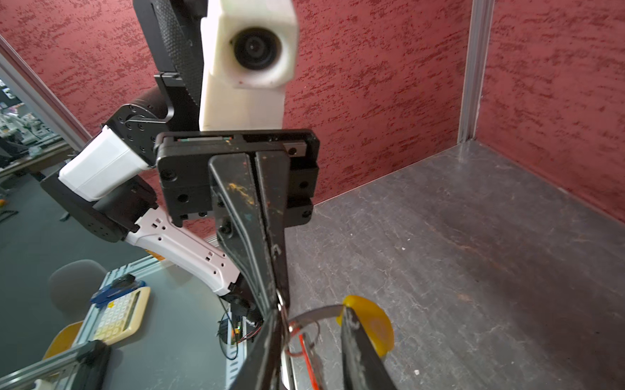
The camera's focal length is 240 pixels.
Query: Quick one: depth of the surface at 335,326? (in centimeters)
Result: 50.3 centimeters
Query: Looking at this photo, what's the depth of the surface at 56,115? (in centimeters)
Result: 49.5 centimeters
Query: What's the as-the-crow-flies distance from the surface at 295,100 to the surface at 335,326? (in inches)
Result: 20.2 inches
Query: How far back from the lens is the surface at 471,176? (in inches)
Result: 26.8 inches
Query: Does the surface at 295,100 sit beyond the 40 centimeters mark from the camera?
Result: yep
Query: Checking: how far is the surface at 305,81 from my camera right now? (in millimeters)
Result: 603 millimeters
